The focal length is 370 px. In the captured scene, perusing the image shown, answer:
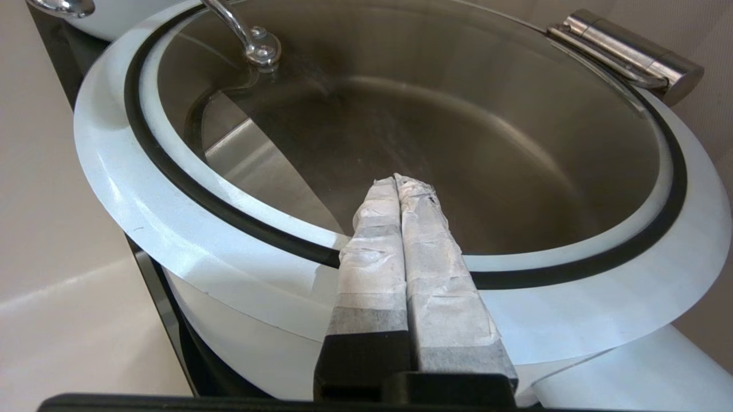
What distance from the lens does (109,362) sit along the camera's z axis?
0.190 m

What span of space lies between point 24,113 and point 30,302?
20.4 cm

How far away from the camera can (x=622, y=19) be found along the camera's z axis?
13.38 inches

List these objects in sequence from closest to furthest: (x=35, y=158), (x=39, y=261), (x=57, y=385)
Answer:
(x=57, y=385) < (x=39, y=261) < (x=35, y=158)

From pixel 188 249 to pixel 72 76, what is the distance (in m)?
0.369

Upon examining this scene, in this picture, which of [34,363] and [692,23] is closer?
[34,363]

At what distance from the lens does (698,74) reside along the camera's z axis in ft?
0.844

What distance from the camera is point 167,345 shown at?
20.3cm

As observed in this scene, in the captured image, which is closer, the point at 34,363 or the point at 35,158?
the point at 34,363

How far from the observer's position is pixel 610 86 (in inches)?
10.01

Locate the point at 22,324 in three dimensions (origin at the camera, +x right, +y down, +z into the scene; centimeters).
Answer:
(-18.4, 6.2, 19.4)

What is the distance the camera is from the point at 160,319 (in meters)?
0.213

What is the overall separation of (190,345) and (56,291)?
0.280ft

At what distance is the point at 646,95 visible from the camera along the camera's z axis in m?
0.241

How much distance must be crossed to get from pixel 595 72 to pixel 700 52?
124 mm

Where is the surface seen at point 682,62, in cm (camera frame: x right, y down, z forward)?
(21.8, -10.1, 25.2)

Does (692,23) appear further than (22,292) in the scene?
Yes

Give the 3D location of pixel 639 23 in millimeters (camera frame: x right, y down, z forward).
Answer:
(247, -168, 331)

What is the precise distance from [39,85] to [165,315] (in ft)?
0.969

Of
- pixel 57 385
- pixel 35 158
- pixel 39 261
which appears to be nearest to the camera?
pixel 57 385

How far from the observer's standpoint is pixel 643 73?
0.261 meters

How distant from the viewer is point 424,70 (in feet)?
1.117

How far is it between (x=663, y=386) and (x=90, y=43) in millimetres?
565
